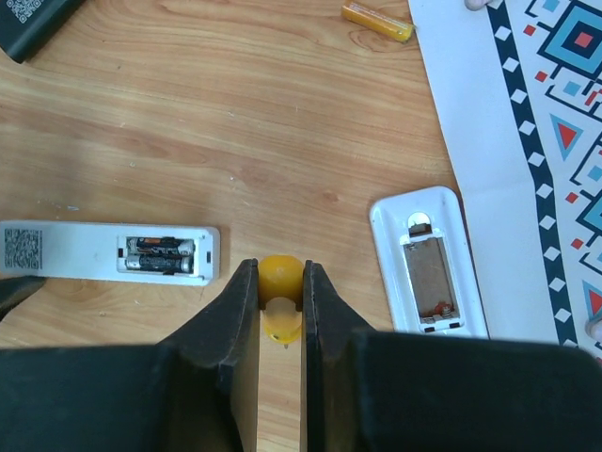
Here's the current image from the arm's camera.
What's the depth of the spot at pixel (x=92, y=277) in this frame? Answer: Depth: 24.8 cm.
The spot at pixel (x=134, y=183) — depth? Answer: Roughly 26.3 cm from the viewpoint.
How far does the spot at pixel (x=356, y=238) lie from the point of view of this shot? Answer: It's about 25.0 cm away.
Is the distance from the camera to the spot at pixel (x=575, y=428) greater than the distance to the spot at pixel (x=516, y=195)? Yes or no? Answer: no
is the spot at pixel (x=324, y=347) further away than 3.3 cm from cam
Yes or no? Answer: yes
